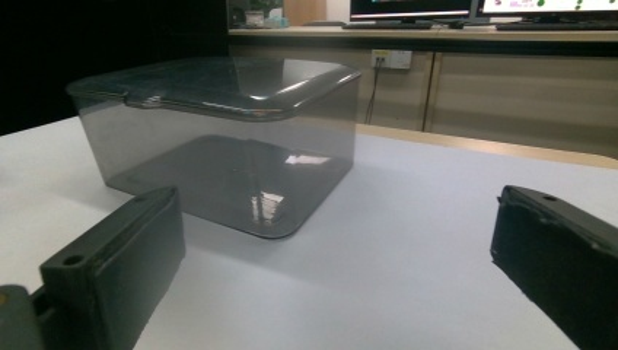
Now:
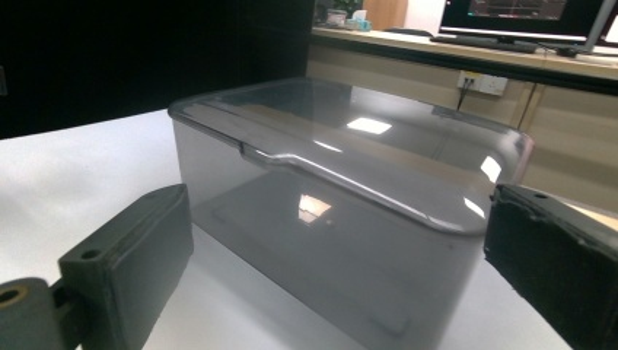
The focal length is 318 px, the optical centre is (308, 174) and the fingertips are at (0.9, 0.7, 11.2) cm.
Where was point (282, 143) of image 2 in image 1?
[155, 90]
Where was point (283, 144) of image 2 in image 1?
[156, 90]
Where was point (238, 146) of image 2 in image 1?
[122, 100]
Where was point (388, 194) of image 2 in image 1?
[220, 103]
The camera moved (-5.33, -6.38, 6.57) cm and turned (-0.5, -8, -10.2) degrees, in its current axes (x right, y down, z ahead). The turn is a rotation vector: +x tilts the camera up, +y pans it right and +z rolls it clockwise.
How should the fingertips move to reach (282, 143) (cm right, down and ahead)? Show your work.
In image 1: (155, 90)
Lens distortion: small
Without the rotation = (155, 90) rotated by (0.5, 8, 10.2) degrees = (222, 71)
Shift in y = 71 − 143 = -72 px
Pixels from centre = 71 − 174 = -103 px
Depth = (focal length × move down − pixels from centre × move ahead) ÷ shift = (318 × (-6.38) − (-103) × 6.57) ÷ (-72) = (-2028.84 − (-676.71)) ÷ (-72) = -1352.13 ÷ (-72) = 18.8 cm
Right of the camera = (x − centre x) × depth ÷ focal length = (282 − 308) × 18.8 ÷ 318 = -1.5 cm
Down from the camera = (y − centre y) × depth ÷ focal length = (143 − 174) × 18.8 ÷ 318 = -1.8 cm
From the fingertips = (right, down, depth) − fingertips = (-1.5, -1.8, 18.8) − (0.9, 0.7, 11.2) = (-2.4, -2.5, 7.6) cm
Between the fingers? no
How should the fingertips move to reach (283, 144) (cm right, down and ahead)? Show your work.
In image 1: (156, 90)
Lens distortion: small
Without the rotation = (156, 90) rotated by (0.5, 8, 10.2) degrees = (223, 71)
Shift in y = 71 − 144 = -73 px
Pixels from centre = 71 − 174 = -103 px
Depth = (focal length × move down − pixels from centre × move ahead) ÷ shift = (318 × (-6.38) − (-103) × 6.57) ÷ (-73) = (-2028.84 − (-676.71)) ÷ (-73) = -1352.13 ÷ (-73) = 18.5 cm
Right of the camera = (x − centre x) × depth ÷ focal length = (283 − 308) × 18.5 ÷ 318 = -1.5 cm
Down from the camera = (y − centre y) × depth ÷ focal length = (144 − 174) × 18.5 ÷ 318 = -1.7 cm
From the fingertips = (right, down, depth) − fingertips = (-1.5, -1.7, 18.5) − (0.9, 0.7, 11.2) = (-2.4, -2.4, 7.3) cm
Between the fingers? no
